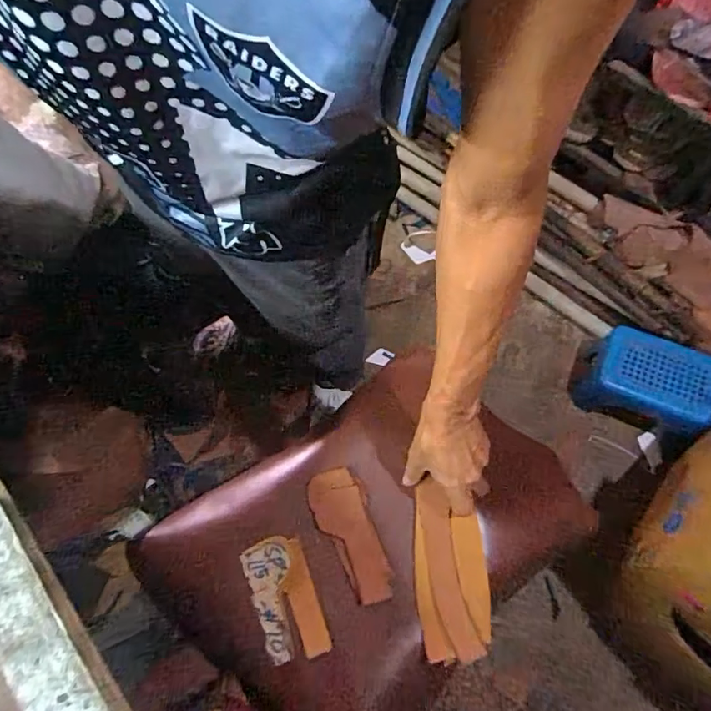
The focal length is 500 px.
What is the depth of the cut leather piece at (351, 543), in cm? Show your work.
Endpoints: (325, 471), (375, 604)
True size ≈ 16.9 cm
Size in the image = √((375 - 325)² + (604 - 471)²) = 142 px
Depth = focal length × true size / size in the image = 500 × 16.9 / 142 = 59.5 cm
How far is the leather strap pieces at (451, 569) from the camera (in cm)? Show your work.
Endpoints: (429, 476), (438, 663)
True size ≈ 21.3 cm
Size in the image = √((438 - 429)² + (663 - 476)²) = 187 px
Depth = focal length × true size / size in the image = 500 × 21.3 / 187 = 57.0 cm
